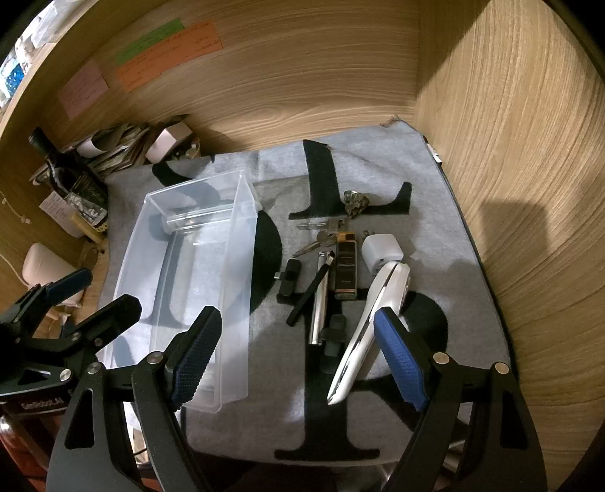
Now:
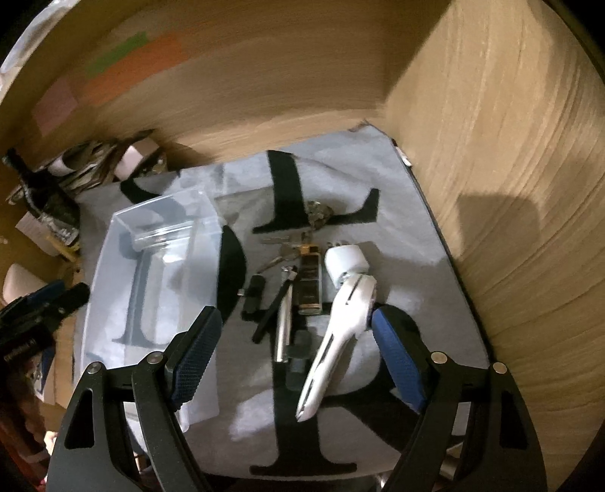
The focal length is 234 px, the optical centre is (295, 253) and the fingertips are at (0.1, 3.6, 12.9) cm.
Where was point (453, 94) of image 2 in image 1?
[484, 96]
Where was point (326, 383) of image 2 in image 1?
[358, 368]
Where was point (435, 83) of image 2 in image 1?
[466, 85]
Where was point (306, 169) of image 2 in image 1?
[341, 160]
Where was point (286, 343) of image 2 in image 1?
[321, 326]
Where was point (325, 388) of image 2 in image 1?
[357, 373]
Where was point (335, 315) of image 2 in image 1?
[370, 301]
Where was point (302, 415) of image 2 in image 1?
[333, 399]
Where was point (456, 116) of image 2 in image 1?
[486, 118]
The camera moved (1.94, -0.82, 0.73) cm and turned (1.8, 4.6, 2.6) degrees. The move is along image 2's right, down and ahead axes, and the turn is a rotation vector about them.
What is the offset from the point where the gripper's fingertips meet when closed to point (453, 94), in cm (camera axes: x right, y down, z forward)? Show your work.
In image 1: (484, 96)
Lens distortion: too large to triangulate
Estimated depth ≈ 14.1 cm
Right of the camera ≈ 14.7 cm
Down from the camera ≈ -14.7 cm
From the fingertips = (right, down, depth) − fingertips = (14.7, -14.7, 14.1) − (0.1, 3.6, 12.9) = (14.6, -18.3, 1.2) cm
Between the fingers? no
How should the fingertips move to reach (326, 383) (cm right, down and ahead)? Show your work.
In image 1: (358, 368)
Lens distortion: too large to triangulate
Estimated depth ≈ 17.6 cm
Right of the camera ≈ 2.7 cm
Down from the camera ≈ 11.1 cm
From the fingertips = (right, down, depth) − fingertips = (2.7, 11.1, 17.6) − (0.1, 3.6, 12.9) = (2.6, 7.5, 4.7) cm
Between the fingers? no
